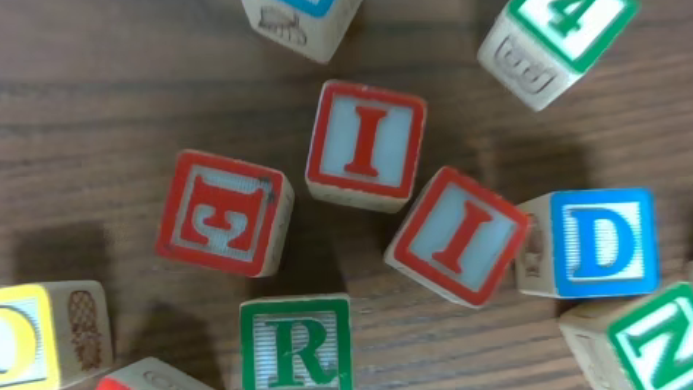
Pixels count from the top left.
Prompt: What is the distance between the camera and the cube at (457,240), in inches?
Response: 5.2 in

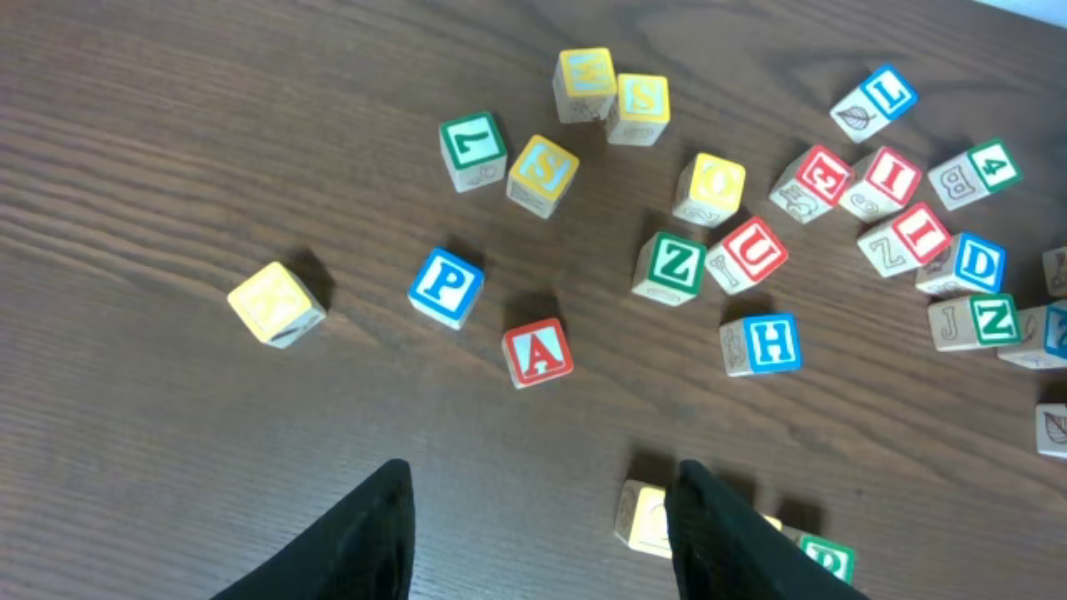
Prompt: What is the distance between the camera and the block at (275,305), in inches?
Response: 10.5 in

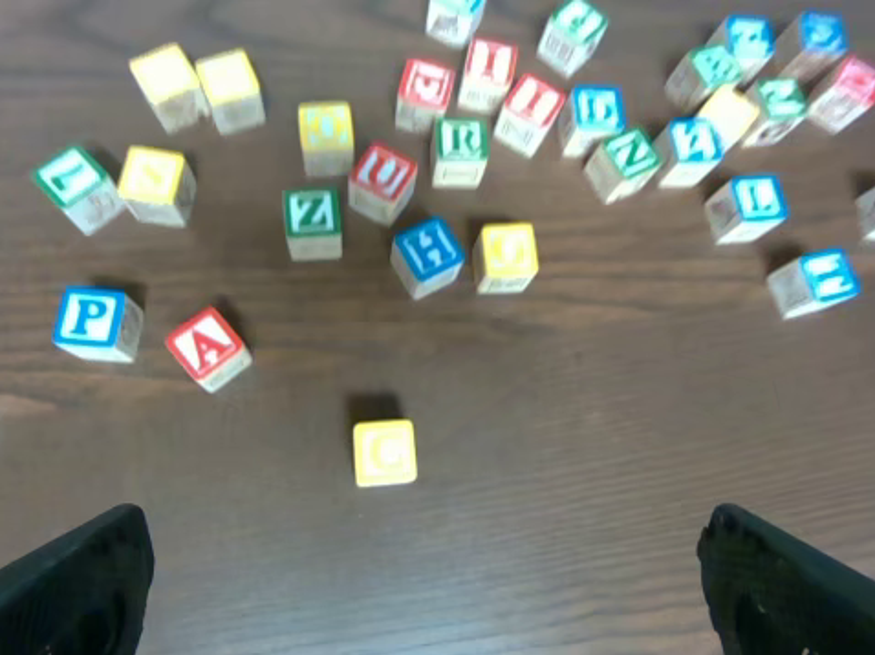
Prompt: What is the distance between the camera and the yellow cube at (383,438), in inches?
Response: 11.6 in

